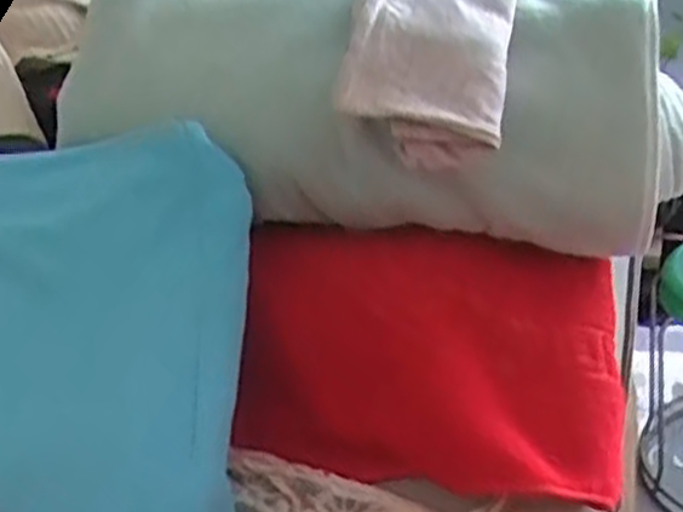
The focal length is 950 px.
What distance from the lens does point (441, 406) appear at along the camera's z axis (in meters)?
0.48

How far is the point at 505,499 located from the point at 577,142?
0.21 m

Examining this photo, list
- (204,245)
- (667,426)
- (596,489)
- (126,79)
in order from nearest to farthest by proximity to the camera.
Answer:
1. (596,489)
2. (204,245)
3. (126,79)
4. (667,426)

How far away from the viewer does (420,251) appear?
518 millimetres

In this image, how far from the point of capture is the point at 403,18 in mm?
536

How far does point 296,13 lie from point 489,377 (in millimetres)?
240

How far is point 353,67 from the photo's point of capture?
0.51 metres

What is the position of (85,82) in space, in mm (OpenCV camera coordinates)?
(-155, -105, 583)

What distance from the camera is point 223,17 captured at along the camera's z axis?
58.6cm

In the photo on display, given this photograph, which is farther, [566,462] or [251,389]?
[251,389]

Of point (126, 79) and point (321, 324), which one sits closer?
point (321, 324)

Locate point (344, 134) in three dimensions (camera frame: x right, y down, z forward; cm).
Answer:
(0.2, -6.7, 52.5)

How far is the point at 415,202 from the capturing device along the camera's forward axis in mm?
531

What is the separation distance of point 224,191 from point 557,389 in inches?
8.07

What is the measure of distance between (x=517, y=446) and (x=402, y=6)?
0.26 metres

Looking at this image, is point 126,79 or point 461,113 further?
point 126,79

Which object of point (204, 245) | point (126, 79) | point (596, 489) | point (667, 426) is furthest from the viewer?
point (667, 426)

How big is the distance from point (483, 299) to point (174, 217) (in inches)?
6.61

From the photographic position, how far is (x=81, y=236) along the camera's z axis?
0.50 meters

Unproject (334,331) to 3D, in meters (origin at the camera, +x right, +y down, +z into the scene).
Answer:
(-0.004, 0.040, 0.505)

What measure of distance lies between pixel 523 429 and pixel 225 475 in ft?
0.52

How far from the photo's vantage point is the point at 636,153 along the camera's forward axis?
1.665 ft

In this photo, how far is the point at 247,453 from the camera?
52.3 cm
